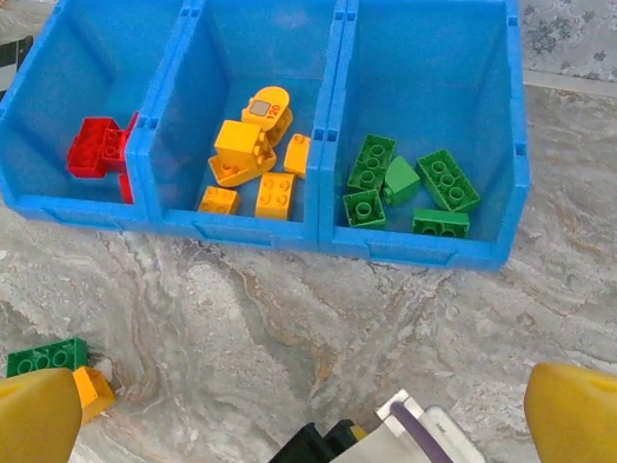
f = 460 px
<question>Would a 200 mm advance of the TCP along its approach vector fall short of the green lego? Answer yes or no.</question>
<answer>Yes.</answer>
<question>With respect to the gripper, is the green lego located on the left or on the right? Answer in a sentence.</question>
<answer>Relative to the gripper, the green lego is on the left.</answer>
